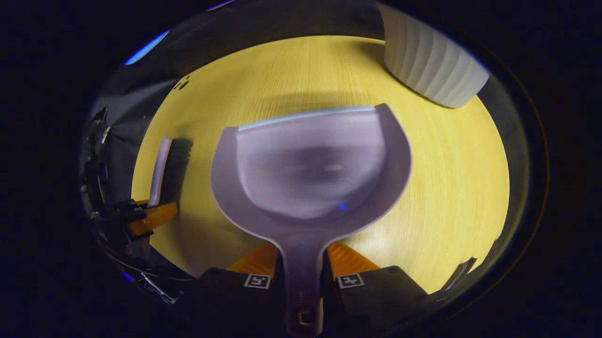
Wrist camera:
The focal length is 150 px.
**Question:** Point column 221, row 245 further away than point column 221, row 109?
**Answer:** Nope.

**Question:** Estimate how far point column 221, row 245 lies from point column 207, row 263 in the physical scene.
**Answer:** About 7.0 centimetres.

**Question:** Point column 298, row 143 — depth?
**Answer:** I'd say 17.9 centimetres.

